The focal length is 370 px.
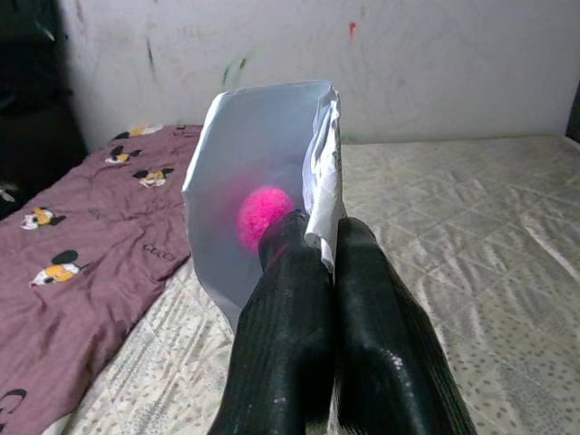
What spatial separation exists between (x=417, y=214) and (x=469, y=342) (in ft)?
1.249

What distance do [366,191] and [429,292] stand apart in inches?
15.74

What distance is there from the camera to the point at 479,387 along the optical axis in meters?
0.511

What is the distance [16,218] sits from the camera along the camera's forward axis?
1.048 metres

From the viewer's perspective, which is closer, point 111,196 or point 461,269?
point 461,269

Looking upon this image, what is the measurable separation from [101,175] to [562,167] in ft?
4.514

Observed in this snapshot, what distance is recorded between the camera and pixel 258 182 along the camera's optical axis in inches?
4.73

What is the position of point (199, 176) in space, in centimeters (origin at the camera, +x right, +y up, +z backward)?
(-2.7, 1.2, -11.5)

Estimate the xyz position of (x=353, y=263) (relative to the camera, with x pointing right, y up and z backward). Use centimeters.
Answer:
(1.3, -0.9, -7.1)

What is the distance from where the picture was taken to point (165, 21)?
1248mm

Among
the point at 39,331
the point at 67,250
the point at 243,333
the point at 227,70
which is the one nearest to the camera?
the point at 243,333

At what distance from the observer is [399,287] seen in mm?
67

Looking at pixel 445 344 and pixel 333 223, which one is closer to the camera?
pixel 333 223

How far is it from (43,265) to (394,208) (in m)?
0.836

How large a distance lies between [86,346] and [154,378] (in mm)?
125

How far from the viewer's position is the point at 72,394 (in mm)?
537

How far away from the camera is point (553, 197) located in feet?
2.942

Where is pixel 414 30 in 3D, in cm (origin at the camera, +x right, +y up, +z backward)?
(39.1, 57.4, -113.7)

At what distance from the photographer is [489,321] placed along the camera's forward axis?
60.5cm

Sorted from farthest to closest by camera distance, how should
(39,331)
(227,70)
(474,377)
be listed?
(227,70) → (39,331) → (474,377)

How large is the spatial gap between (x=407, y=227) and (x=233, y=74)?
831 millimetres

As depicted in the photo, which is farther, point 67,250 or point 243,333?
point 67,250

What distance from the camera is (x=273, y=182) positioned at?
122mm
